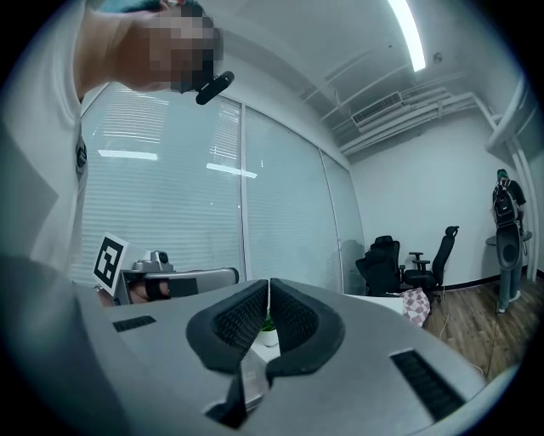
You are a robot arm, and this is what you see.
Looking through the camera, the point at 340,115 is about 194 cm away.
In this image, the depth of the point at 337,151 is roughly 207 cm.
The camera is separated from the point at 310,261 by 98 cm.
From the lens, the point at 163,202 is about 48 cm away.
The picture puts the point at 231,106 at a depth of 82 cm.
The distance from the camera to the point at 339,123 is 200 cm.
